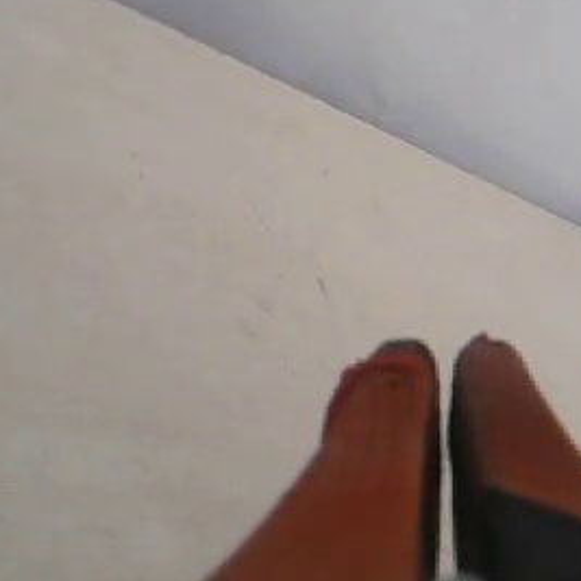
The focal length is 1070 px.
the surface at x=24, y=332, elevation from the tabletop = 0 cm
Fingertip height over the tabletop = 25 cm
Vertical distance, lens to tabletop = 32 cm
